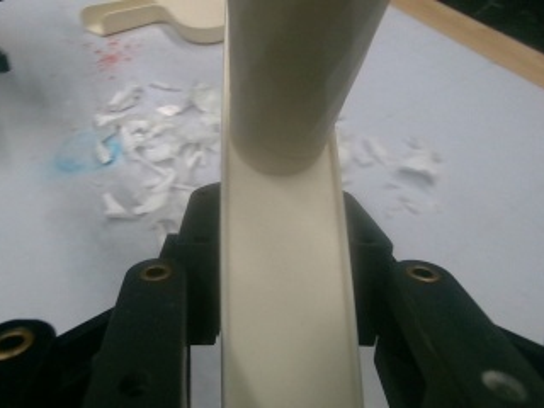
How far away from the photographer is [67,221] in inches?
9.48

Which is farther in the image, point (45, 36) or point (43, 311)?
point (45, 36)

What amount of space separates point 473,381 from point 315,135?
0.181 feet

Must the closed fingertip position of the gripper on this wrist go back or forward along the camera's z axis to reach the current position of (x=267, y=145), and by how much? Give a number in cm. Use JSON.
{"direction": "back", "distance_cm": 2.5}

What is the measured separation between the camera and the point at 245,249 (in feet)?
0.263

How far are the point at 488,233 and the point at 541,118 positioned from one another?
152 millimetres

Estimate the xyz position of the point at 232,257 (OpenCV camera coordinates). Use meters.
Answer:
(-0.009, 0.011, 0.079)

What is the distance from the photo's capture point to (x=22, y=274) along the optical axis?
21.6cm

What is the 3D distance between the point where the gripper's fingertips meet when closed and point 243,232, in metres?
0.031

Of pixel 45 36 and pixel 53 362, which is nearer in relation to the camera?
pixel 53 362

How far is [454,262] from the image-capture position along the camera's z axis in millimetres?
248

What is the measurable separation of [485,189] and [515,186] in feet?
0.082

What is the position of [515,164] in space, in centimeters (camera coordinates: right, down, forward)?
(19.0, -3.1, 30.6)

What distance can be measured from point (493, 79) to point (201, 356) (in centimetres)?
36.9

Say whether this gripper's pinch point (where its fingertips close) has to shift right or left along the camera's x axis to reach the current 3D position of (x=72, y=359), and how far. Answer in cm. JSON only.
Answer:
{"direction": "left", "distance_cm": 3.3}

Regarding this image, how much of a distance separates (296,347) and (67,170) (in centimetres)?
25.9

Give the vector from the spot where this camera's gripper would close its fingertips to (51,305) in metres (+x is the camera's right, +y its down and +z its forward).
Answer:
(-0.129, 0.053, 0.094)

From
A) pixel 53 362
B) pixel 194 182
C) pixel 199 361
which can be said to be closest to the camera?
pixel 53 362

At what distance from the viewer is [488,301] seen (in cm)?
23.4

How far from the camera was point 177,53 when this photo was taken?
36.9 centimetres

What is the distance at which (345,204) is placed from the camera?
3.74 inches

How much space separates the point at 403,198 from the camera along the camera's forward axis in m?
0.277

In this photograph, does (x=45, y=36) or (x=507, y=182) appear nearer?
(x=507, y=182)

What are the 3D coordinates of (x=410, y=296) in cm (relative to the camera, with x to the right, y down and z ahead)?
(2.4, 1.6, 6.7)

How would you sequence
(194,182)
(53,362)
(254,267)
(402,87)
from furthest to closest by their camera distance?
(402,87)
(194,182)
(254,267)
(53,362)

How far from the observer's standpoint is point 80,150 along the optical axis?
281 mm

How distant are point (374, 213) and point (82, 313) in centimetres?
20.0
